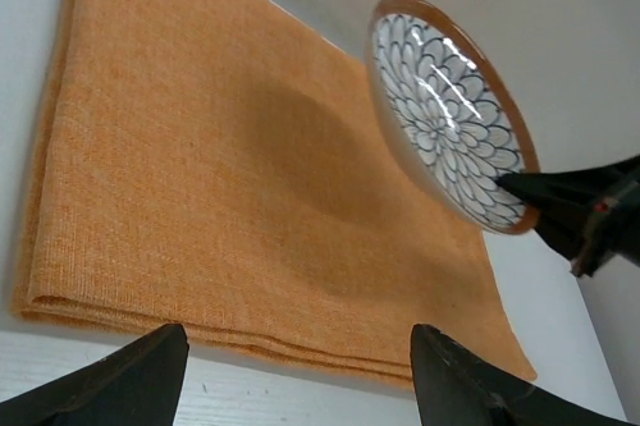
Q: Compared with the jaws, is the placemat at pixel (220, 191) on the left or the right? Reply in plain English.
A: Left.
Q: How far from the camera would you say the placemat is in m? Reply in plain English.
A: The depth is 0.343 m.
